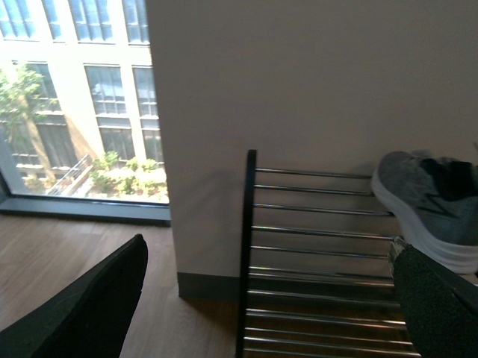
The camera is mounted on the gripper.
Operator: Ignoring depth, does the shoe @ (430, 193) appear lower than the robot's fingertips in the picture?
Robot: No.
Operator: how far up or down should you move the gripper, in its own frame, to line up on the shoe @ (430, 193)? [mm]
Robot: It's 124 mm down.
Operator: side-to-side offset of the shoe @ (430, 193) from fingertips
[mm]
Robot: It comes to 229 mm to the right.
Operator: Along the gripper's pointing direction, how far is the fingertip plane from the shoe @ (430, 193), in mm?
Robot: Still 231 mm.
